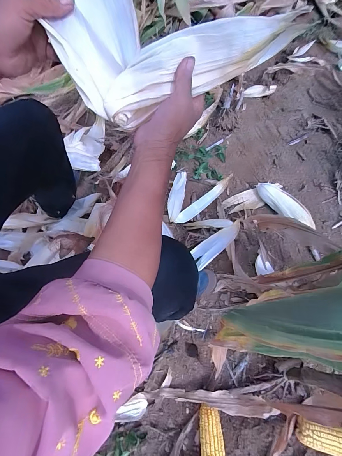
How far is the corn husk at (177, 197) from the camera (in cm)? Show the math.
Edges: (182, 171), (170, 222)
True size ≈ 18.0 cm
Size in pixels = √((182 − 170)² + (222 − 171)²) = 52 px
Focal length ≈ 240 px
Depth = focal length × true size ÷ size in pixels = 240 × 18.0 ÷ 52 = 83.1 cm
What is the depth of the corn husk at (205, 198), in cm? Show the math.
Edges: (174, 221), (231, 177)
True size ≈ 24.4 cm
Size in pixels = √((231 − 174)² + (221 − 177)²) = 72 px
Depth = focal length × true size ÷ size in pixels = 240 × 24.4 ÷ 72 = 81.3 cm
